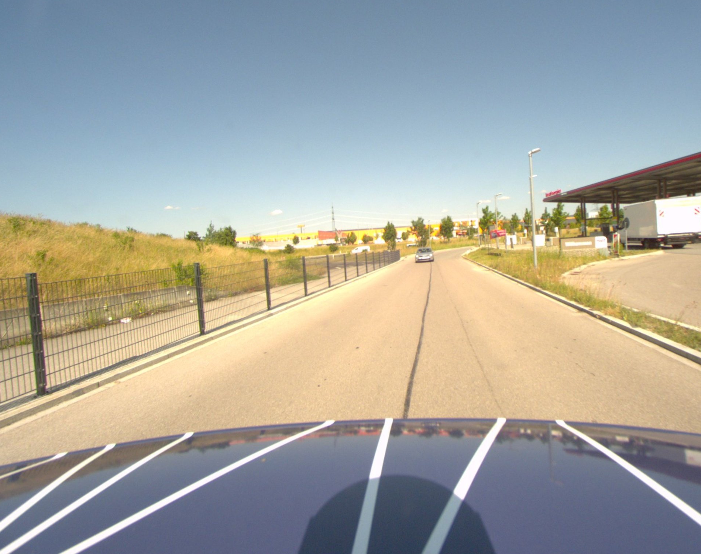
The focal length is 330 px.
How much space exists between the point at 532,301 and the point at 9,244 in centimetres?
2147

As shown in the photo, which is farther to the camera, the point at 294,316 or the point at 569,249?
the point at 569,249

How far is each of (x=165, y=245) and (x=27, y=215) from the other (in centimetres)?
789

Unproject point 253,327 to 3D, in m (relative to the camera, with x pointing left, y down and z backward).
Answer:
(2.08, 1.09, -7.86)

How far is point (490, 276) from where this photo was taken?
51.1 feet

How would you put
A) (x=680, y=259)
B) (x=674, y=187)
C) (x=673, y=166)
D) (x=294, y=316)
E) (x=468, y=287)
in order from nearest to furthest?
(x=294, y=316)
(x=468, y=287)
(x=680, y=259)
(x=673, y=166)
(x=674, y=187)

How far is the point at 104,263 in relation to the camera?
18.2 metres

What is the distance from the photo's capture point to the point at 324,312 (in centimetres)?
935

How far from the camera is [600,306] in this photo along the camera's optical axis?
7.08m

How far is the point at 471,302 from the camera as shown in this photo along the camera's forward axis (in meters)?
9.25

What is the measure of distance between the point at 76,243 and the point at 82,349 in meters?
12.5

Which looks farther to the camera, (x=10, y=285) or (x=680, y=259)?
(x=680, y=259)

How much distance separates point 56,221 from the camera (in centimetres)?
2485

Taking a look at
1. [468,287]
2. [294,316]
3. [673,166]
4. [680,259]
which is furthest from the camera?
[673,166]

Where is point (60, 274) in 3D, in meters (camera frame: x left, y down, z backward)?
(10.79, -0.16, -14.10)

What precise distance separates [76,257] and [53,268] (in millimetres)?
1832

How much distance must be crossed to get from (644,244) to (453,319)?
910 inches

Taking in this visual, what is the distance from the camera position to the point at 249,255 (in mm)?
29525

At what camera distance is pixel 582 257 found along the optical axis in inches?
624

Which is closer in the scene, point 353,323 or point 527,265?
point 353,323

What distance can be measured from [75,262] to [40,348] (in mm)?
9010

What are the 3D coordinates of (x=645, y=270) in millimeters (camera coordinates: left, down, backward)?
(-12451, -259, -12608)

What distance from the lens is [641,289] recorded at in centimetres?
922
